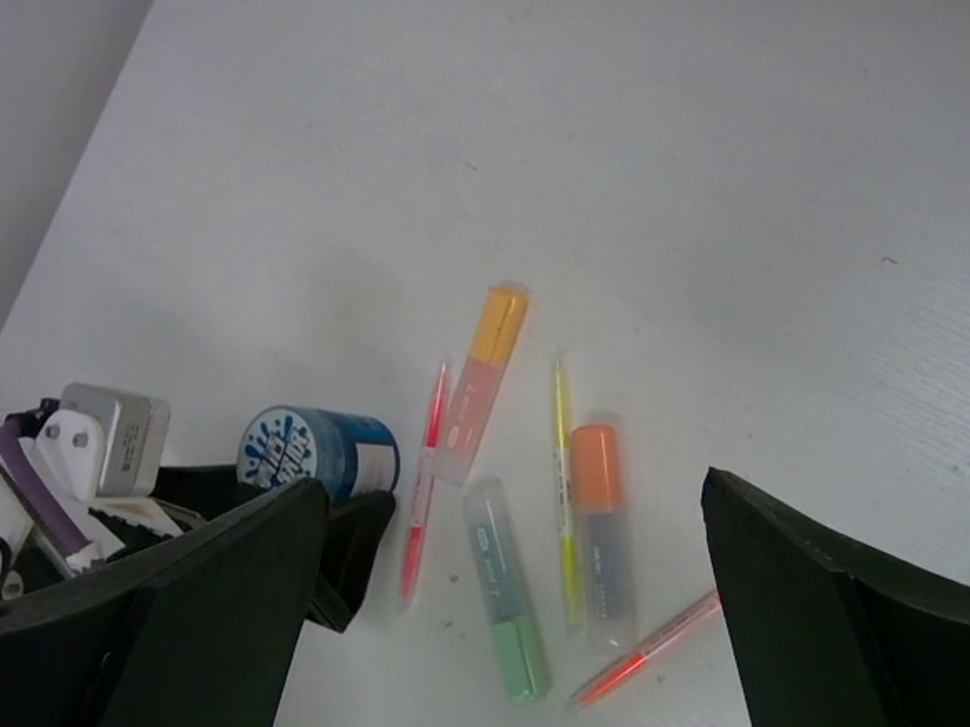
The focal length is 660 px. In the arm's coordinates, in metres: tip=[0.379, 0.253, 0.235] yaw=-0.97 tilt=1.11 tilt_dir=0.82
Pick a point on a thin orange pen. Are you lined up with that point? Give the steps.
Thin orange pen: pixel (650, 647)
Where the gripper would land if lowered straight down: (692, 513)
Error right in the image: about -0.024 m
Error up in the image: about -0.067 m
Image right, in the arm's axes = (cos(yaw), sin(yaw)) = (cos(-0.97), sin(-0.97)) = (0.565, -0.825)
Image up, in the arm's axes = (-sin(yaw), cos(yaw)) = (0.825, 0.565)
Move = error right * image right + error up * image up = -0.024 * (0.565, -0.825) + (-0.067) * (0.825, 0.565) = (-0.069, -0.018) m
New position = tip + move = (0.379, 0.253) + (-0.069, -0.018) = (0.310, 0.235) m
Distance to move = sqrt((-0.069)^2 + (-0.018)^2) = 0.071 m
Lined up (within 0.02 m)? 0.071 >= 0.02, so no
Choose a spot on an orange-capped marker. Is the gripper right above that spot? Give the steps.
Orange-capped marker: pixel (604, 542)
Where the gripper would land if lowered straight down: (692, 513)
Error right in the image: about -0.044 m
Error up in the image: about -0.015 m
Image right, in the arm's axes = (cos(yaw), sin(yaw)) = (cos(-0.97), sin(-0.97)) = (0.565, -0.825)
Image up, in the arm's axes = (-sin(yaw), cos(yaw)) = (0.825, 0.565)
Move = error right * image right + error up * image up = -0.044 * (0.565, -0.825) + (-0.015) * (0.825, 0.565) = (-0.037, 0.028) m
New position = tip + move = (0.379, 0.253) + (-0.037, 0.028) = (0.342, 0.281) m
Distance to move = sqrt((-0.037)^2 + 0.028^2) = 0.046 m
Lined up (within 0.02 m)? 0.046 >= 0.02, so no
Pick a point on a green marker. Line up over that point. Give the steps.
Green marker: pixel (509, 617)
Where the gripper would land if lowered straight down: (692, 513)
Error right in the image: about -0.099 m
Error up in the image: about -0.054 m
Image right, in the arm's axes = (cos(yaw), sin(yaw)) = (cos(-0.97), sin(-0.97)) = (0.565, -0.825)
Image up, in the arm's axes = (-sin(yaw), cos(yaw)) = (0.825, 0.565)
Move = error right * image right + error up * image up = -0.099 * (0.565, -0.825) + (-0.054) * (0.825, 0.565) = (-0.100, 0.051) m
New position = tip + move = (0.379, 0.253) + (-0.100, 0.051) = (0.279, 0.304) m
Distance to move = sqrt((-0.100)^2 + 0.051^2) = 0.112 m
Lined up already (within 0.02 m)? 0.112 >= 0.02, so no
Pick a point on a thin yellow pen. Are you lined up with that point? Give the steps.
Thin yellow pen: pixel (565, 501)
Where the gripper would land if lowered straight down: (692, 513)
Error right in the image: about -0.066 m
Error up in the image: about 0.008 m
Image right, in the arm's axes = (cos(yaw), sin(yaw)) = (cos(-0.97), sin(-0.97)) = (0.565, -0.825)
Image up, in the arm's axes = (-sin(yaw), cos(yaw)) = (0.825, 0.565)
Move = error right * image right + error up * image up = -0.066 * (0.565, -0.825) + 0.008 * (0.825, 0.565) = (-0.031, 0.059) m
New position = tip + move = (0.379, 0.253) + (-0.031, 0.059) = (0.348, 0.312) m
Distance to move = sqrt((-0.031)^2 + 0.059^2) = 0.067 m
Lined up (within 0.02 m)? 0.067 >= 0.02, so no
